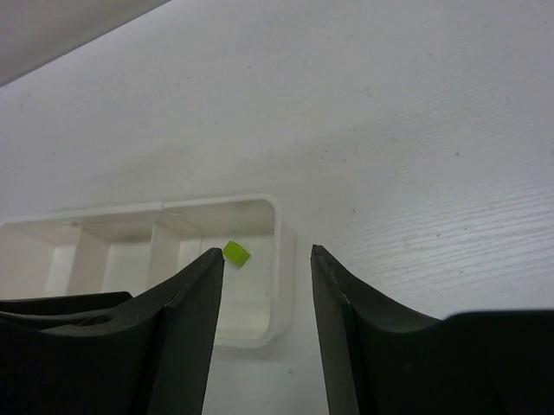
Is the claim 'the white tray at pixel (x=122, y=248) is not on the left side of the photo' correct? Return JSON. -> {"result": "no"}
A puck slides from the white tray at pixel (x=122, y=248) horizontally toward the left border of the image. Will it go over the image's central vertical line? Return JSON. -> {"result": "no"}
